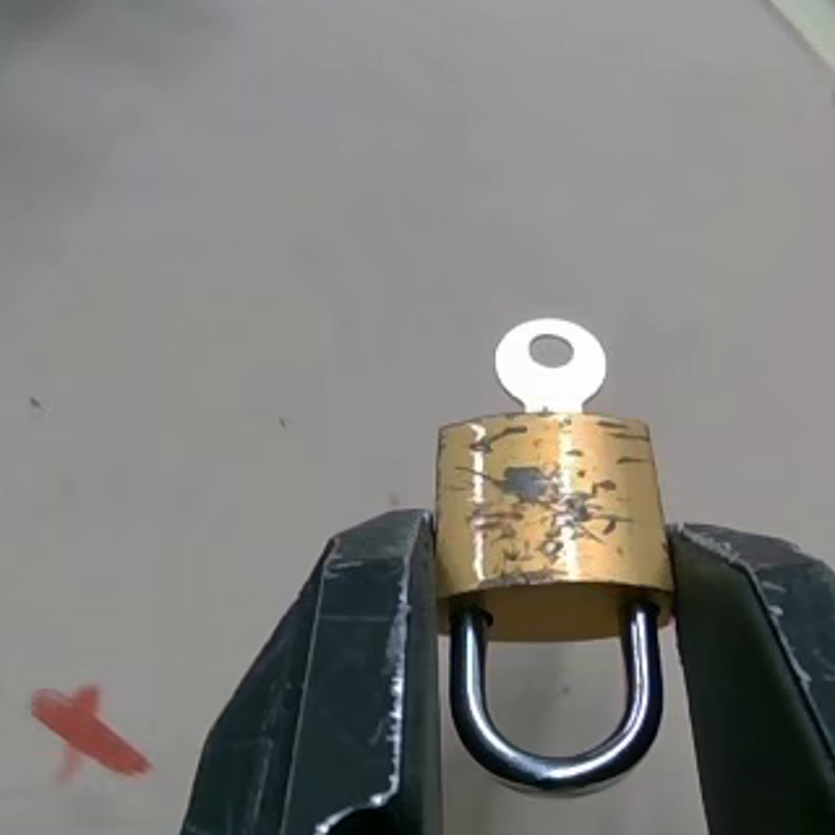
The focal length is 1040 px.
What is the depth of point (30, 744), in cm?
12.2
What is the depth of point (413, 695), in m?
0.071
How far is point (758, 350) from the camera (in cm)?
21.0
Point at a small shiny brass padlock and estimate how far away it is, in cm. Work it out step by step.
Location: (551, 515)
Opposite edges: (440, 564), (666, 550)
Size in the image = sqrt((666 - 440)^2 + (564 - 550)^2) = 226 px
Real size: about 2.3 cm
Depth = focal length * real size / size in the image = 1040 * 2.3 / 226 = 10.6 cm
